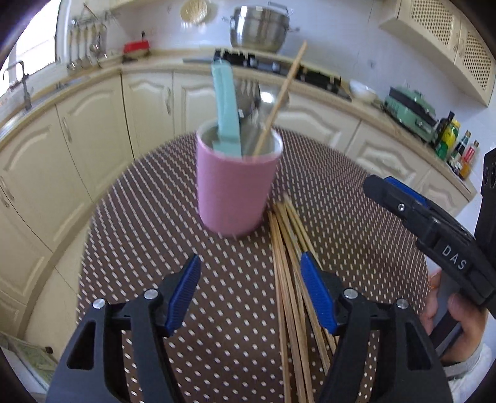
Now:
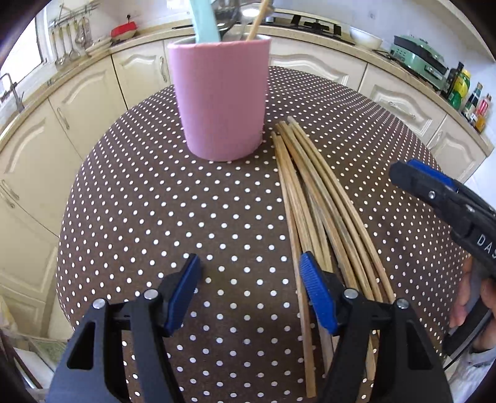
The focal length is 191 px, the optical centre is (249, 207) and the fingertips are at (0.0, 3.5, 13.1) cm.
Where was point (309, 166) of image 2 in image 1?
[295, 247]
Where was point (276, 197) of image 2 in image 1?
[269, 271]
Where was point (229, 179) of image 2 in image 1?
[234, 253]
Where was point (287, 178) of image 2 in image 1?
[278, 256]
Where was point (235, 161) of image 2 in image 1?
[239, 238]
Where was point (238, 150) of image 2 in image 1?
[242, 228]
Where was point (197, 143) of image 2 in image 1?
[209, 218]
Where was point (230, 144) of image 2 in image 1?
[235, 224]
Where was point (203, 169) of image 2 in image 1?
[213, 241]
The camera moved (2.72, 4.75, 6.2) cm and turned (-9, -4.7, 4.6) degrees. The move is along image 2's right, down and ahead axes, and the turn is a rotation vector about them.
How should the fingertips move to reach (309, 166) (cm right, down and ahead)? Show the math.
In image 1: (295, 247)
Lens distortion: too large to triangulate
Estimated depth ≈ 16.0 cm
Right of the camera ≈ 5.2 cm
Down from the camera ≈ -3.5 cm
From the fingertips = (right, down, depth) − fingertips = (5.2, -3.5, 16.0) − (0.0, 3.5, 13.1) = (5.2, -7.0, 2.9) cm
Would closing now pinch that exact spot? no
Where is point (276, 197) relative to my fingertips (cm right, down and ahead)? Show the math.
In image 1: (269, 271)
Lens distortion: too large to triangulate
Estimated depth ≈ 15.2 cm
Right of the camera = (x − centre x) × depth ÷ focal length = (276 − 249) × 15.2 ÷ 191 = 2.1 cm
Down from the camera = (y − centre y) × depth ÷ focal length = (197 − 207) × 15.2 ÷ 191 = -0.8 cm
From the fingertips = (right, down, depth) − fingertips = (2.1, -0.8, 15.2) − (0.0, 3.5, 13.1) = (2.1, -4.3, 2.1) cm
Would closing now pinch that exact spot? no
